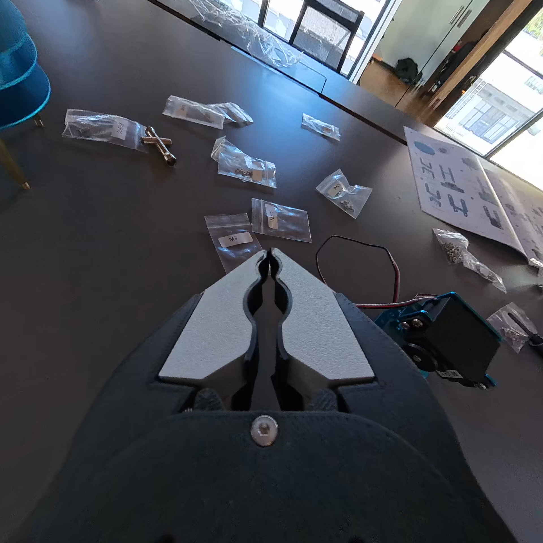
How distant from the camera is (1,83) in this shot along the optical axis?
11.5 cm

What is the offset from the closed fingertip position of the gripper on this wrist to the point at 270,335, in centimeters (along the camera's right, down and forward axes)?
(0.0, 6.0, 1.1)

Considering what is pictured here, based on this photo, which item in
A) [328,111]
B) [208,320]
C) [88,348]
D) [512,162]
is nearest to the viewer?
[208,320]

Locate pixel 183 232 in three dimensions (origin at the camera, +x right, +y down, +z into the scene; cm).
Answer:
(-7.0, -3.1, 18.2)

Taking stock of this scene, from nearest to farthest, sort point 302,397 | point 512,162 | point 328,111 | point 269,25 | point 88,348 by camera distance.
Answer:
point 88,348 → point 302,397 → point 328,111 → point 269,25 → point 512,162

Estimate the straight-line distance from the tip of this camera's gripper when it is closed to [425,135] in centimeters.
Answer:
56.4

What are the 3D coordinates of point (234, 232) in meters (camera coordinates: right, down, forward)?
(-0.033, -0.034, 0.198)

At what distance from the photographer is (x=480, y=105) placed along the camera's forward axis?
272.1 centimetres

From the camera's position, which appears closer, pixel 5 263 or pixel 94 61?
pixel 5 263

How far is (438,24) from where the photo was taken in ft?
8.784

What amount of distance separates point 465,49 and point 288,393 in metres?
4.134

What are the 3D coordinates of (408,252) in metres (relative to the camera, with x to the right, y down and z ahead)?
(0.163, -0.023, 0.271)

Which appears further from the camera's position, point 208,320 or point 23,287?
point 23,287

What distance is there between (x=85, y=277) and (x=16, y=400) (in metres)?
0.067

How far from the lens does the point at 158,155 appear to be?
21.3cm

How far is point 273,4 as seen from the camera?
2.466 m

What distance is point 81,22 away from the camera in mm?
275

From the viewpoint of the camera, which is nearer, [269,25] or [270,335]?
[270,335]

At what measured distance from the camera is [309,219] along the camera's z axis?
0.241m

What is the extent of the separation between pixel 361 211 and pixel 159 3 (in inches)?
19.20

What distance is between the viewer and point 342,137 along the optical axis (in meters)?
0.363

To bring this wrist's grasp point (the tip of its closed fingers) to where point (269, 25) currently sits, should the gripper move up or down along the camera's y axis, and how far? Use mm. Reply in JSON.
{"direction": "up", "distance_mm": 2787}

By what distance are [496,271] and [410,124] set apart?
0.384m

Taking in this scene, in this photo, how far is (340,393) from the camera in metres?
0.061

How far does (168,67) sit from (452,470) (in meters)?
0.426

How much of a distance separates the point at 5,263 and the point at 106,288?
5.4 cm

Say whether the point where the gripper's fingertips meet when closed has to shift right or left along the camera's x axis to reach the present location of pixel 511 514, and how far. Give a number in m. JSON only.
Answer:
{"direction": "right", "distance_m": 0.166}
